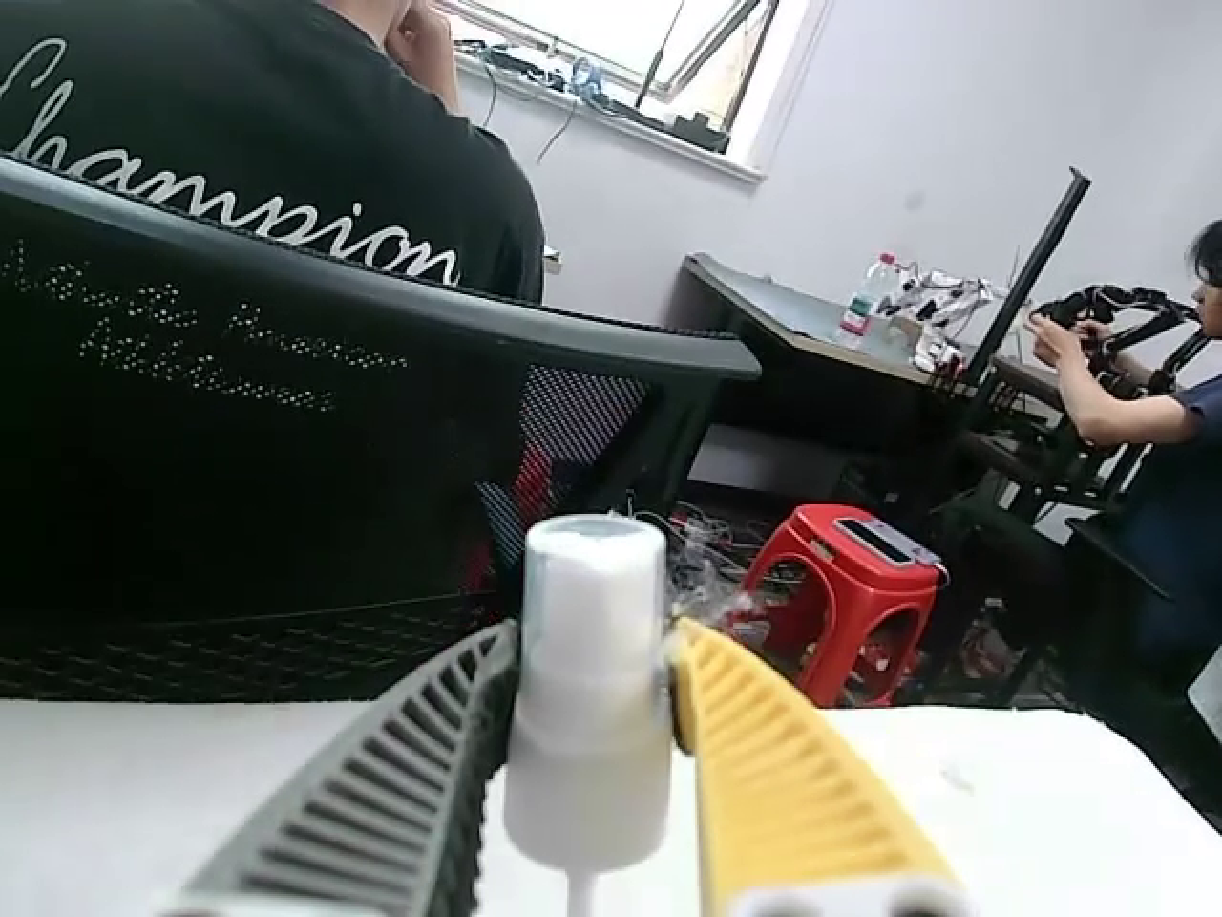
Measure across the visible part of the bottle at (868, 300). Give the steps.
Real size ≈ 20.2 cm
Edges: (840, 343), (894, 262)
Size in the image = √((894 − 840)² + (343 − 262)²) = 97 px
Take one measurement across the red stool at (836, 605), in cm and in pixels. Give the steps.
Real size ≈ 35.5 cm
Edges: (754, 562), (914, 646)
Size in the image = √((914 − 754)² + (646 − 562)²) = 181 px
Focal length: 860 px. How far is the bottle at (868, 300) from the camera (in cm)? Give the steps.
Depth = focal length × real size ÷ size in the image = 860 × 20.2 ÷ 97 = 179.1 cm
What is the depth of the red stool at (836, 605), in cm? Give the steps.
Depth = focal length × real size ÷ size in the image = 860 × 35.5 ÷ 181 = 168.7 cm
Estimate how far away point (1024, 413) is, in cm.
196.8
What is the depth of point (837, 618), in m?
1.59
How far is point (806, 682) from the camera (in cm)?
165.1
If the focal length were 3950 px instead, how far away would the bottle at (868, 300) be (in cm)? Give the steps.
Depth = focal length × real size ÷ size in the image = 3950 × 20.2 ÷ 97 = 822.6 cm
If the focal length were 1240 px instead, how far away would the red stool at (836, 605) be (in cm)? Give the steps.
Depth = focal length × real size ÷ size in the image = 1240 × 35.5 ÷ 181 = 243.2 cm
